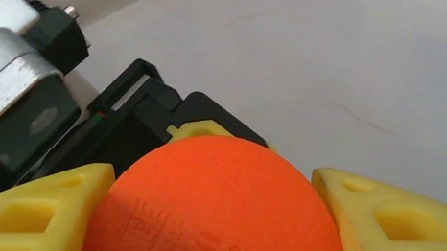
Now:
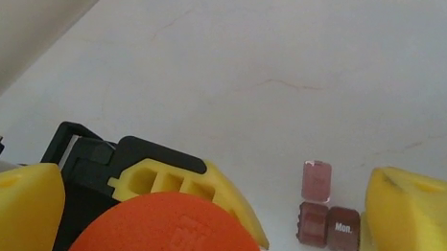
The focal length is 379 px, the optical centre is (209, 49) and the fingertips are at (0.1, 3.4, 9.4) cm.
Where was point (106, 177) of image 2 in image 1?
[167, 123]
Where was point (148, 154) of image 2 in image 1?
[213, 116]
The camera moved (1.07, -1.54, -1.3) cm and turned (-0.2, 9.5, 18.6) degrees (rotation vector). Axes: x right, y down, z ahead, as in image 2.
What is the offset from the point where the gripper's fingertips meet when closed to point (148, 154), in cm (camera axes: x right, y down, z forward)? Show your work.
Same point in image 1: (213, 116)
Lens distortion: small
Without the rotation = (213, 116) rotated by (0.2, -9.5, -18.6) degrees = (172, 121)
Disparity in y = 121 − 154 = -33 px
Pixels from centre = 121 − 49 = 72 px
Depth = (focal length × move down − pixels from centre × move ahead) / disparity = (379 × (-1.54) − 72 × (-1.3)) / (-33) = (-583.66 − (-93.6)) / (-33) = -490.06 / (-33) = 14.9 cm
Right of the camera = (x − centre x) × depth / focal length = (148 − 209) × 14.9 / 379 = -2.4 cm
Down from the camera = (y − centre y) × depth / focal length = (154 − 49) × 14.9 / 379 = 4.1 cm
Offset = (right, down, depth) − fingertips = (-2.4, 4.1, 14.9) − (0.1, 3.4, 9.4) = (-2.5, 0.7, 5.5) cm
Between the fingers? no
